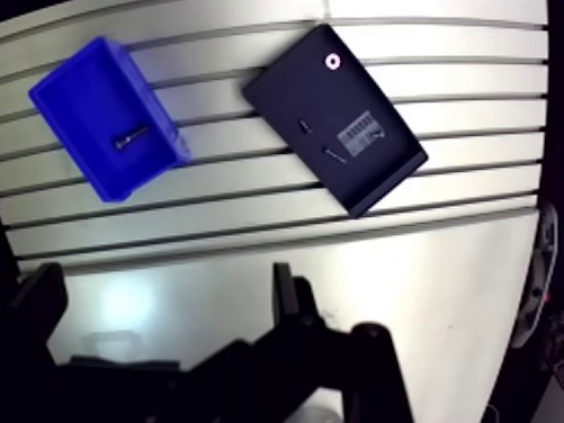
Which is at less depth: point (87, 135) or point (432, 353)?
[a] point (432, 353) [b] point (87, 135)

[b]

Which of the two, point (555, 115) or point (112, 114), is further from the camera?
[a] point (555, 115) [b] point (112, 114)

[a]

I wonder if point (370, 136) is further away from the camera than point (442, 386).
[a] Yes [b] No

[b]

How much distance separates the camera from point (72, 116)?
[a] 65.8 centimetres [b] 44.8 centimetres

[b]

